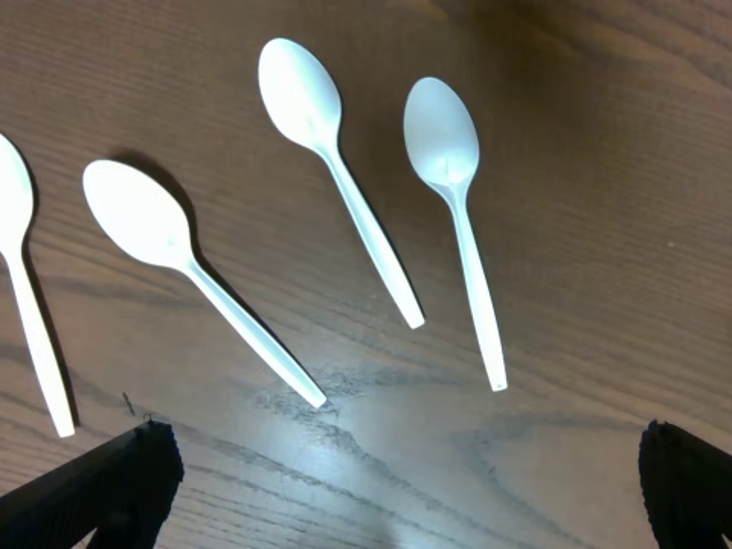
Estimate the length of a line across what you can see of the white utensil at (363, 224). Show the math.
Actual size ~ 16.8 cm
Edge pixels: (271, 40), (415, 327)
Size in pixels = sqrt((415 - 271)**2 + (327 - 40)**2) = 321 px
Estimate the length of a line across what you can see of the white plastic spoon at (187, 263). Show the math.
Actual size ~ 17.5 cm
Edge pixels: (89, 165), (324, 400)
Size in pixels = sqrt((324 - 89)**2 + (400 - 165)**2) = 332 px
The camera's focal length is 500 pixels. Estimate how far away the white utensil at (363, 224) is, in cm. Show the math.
Distance from the camera = focal length * actual size / size in pixels = 500 * 16.8 / 321 = 26.2 cm
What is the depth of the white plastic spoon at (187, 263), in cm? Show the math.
Distance from the camera = focal length * actual size / size in pixels = 500 * 17.5 / 332 = 26.4 cm
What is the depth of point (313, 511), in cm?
26.9
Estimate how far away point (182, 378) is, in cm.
26.6
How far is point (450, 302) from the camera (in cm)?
26.4
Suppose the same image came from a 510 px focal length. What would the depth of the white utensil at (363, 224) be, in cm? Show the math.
Distance from the camera = focal length * actual size / size in pixels = 510 * 16.8 / 321 = 26.7 cm
